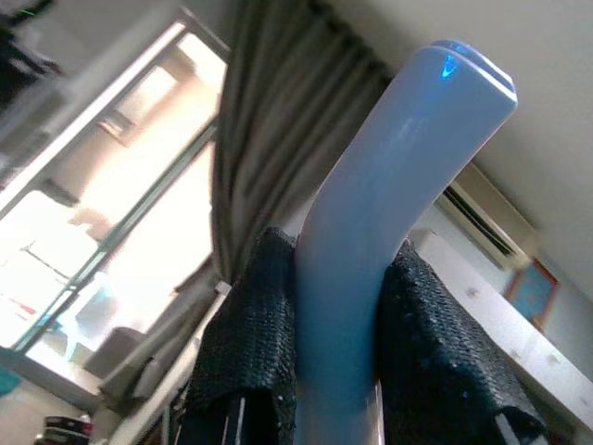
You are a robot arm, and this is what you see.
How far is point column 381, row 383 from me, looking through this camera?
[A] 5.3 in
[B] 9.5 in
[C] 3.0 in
[C]
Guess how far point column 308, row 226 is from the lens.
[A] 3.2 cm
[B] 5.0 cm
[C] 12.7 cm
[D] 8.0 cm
[D]
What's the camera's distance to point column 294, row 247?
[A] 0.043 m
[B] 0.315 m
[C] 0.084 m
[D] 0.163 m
[C]
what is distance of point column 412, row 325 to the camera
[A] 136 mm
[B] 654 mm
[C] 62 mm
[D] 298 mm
[C]
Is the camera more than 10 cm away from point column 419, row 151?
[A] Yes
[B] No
[B]
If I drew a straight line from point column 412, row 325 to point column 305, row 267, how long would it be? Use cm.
2.4 cm
